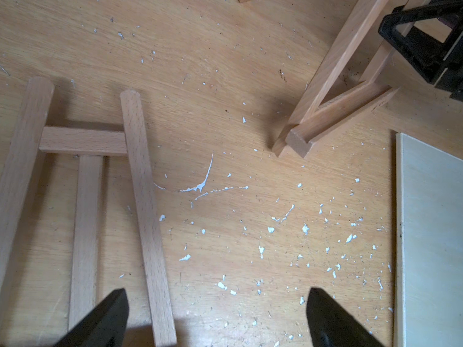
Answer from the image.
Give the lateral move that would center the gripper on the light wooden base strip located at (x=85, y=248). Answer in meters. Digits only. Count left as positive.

0.108

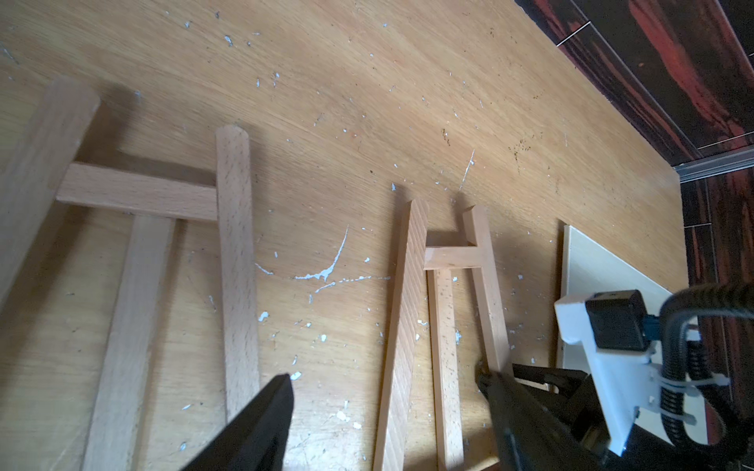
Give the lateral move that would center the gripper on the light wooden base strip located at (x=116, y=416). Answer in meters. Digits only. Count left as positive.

0.141

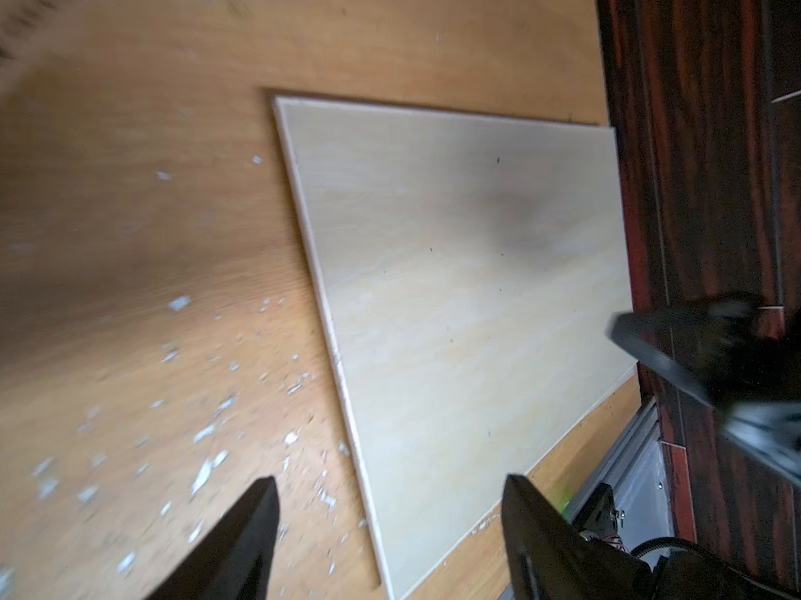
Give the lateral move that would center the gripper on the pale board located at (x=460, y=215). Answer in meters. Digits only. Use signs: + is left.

-0.063

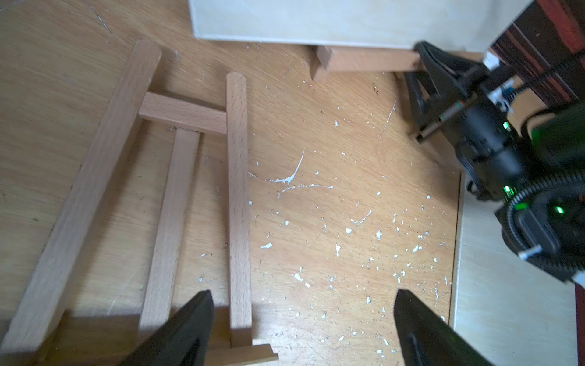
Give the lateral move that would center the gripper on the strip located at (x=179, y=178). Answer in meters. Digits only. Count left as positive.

0.103

